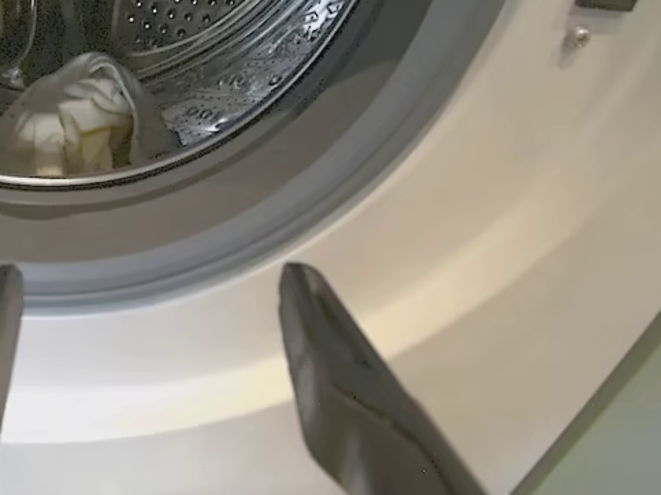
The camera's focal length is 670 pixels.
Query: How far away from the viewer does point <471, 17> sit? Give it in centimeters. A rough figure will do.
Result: 25 centimeters
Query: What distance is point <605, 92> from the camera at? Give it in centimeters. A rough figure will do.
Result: 28 centimeters
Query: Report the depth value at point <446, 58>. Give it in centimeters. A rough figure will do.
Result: 25 centimeters
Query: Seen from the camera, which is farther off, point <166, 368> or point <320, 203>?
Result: point <166, 368>
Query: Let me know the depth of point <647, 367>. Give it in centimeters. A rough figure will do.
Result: 40 centimeters
